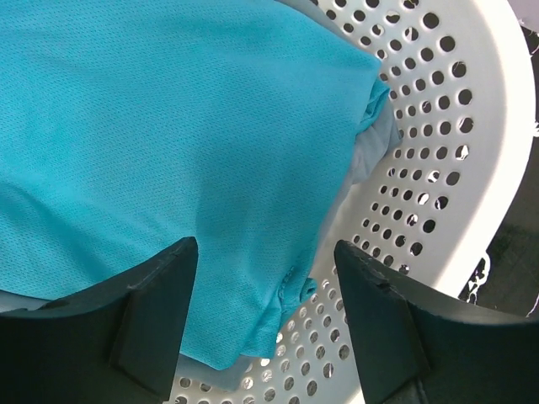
[request] Based on the image, should the gripper go left or right to retreat from the teal-turquoise t-shirt at 163,121?
[reply] right
[request] Does a move to the right take the gripper away from the white basket at 482,155? Return a boolean.
[reply] false
